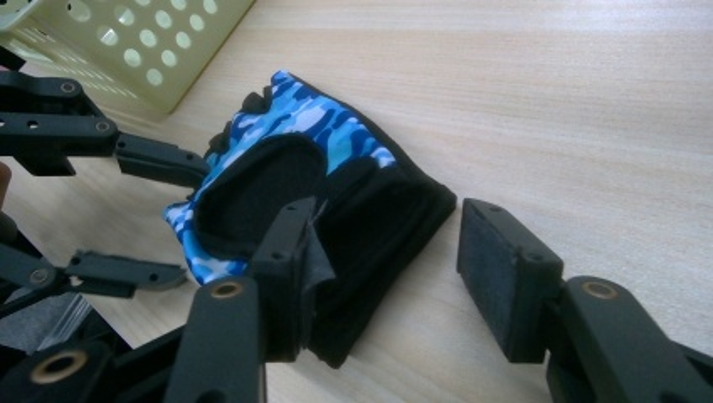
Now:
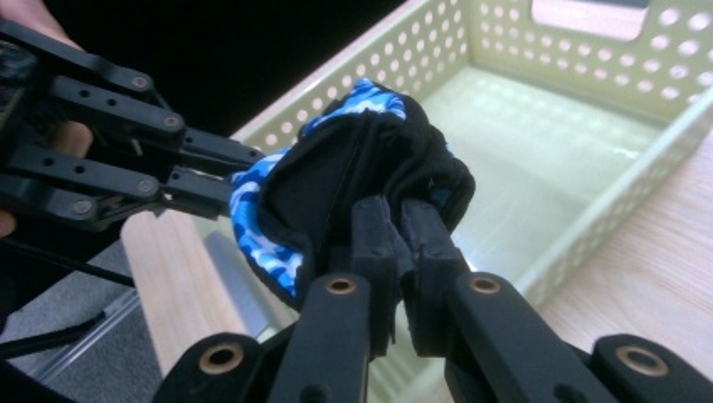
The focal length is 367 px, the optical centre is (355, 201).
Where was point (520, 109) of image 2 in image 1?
out of view
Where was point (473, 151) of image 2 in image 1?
out of view
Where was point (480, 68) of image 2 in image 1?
out of view
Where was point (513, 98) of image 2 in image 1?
out of view
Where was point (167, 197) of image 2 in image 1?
moved
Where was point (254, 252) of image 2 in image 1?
moved
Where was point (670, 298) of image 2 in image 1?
out of view
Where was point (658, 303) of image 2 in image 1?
out of view
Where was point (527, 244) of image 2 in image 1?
out of view
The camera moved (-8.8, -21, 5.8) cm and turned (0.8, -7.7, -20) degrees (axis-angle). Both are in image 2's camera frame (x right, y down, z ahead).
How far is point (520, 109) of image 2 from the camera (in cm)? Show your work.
Same point in image 1: out of view, so can't triangulate
Depth ≈ 29.7 cm
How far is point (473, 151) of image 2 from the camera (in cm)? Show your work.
Same point in image 1: out of view, so can't triangulate
Depth ≈ 29.0 cm
